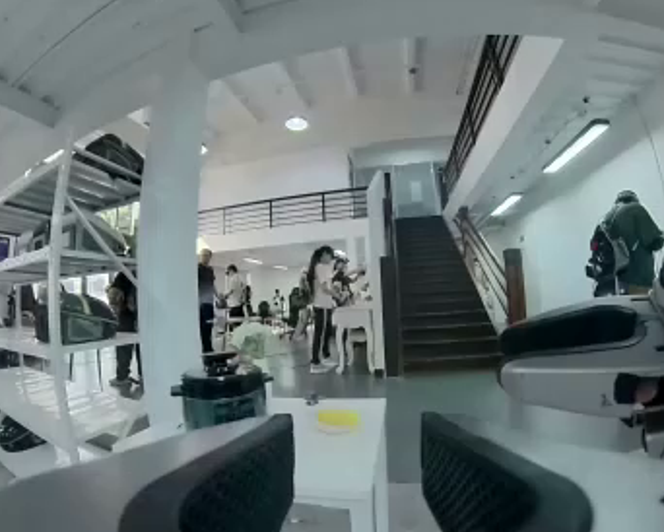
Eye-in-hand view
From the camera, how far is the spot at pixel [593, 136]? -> 203.0 cm
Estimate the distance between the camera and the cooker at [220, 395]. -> 73.2 cm
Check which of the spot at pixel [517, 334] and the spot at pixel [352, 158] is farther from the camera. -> The spot at pixel [352, 158]
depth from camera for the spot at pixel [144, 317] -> 140.3 cm
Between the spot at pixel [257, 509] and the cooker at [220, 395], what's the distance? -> 76.7 cm
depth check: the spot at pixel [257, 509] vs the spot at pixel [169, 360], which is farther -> The spot at pixel [169, 360]
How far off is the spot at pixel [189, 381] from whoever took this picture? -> 75.7 cm
